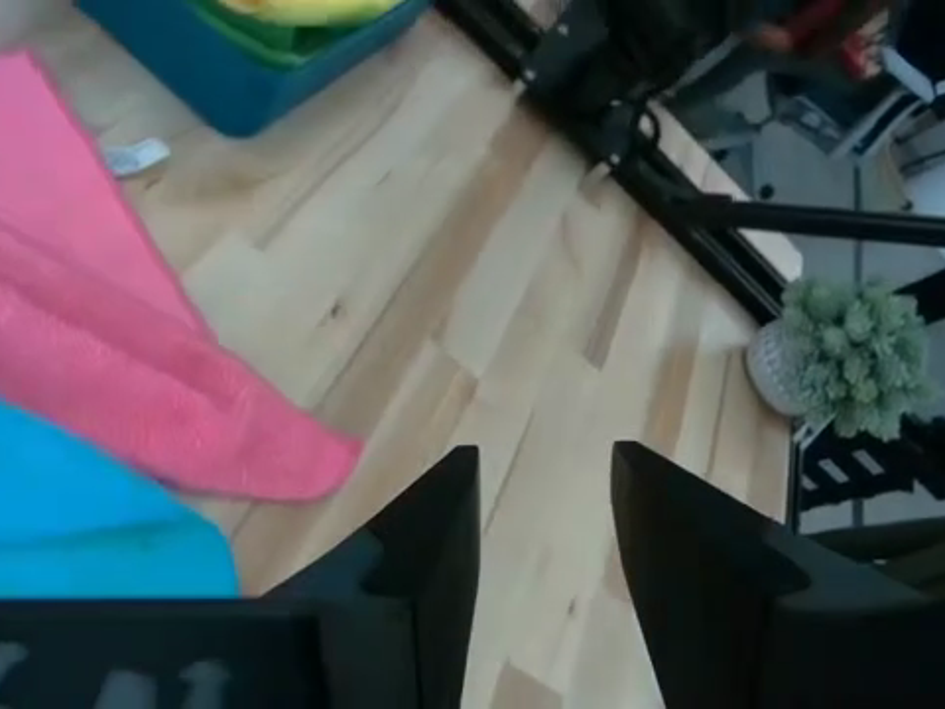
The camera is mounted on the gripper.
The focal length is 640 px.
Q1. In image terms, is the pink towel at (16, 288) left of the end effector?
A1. Yes.

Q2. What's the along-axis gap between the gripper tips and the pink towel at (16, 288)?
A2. 166 millimeters.

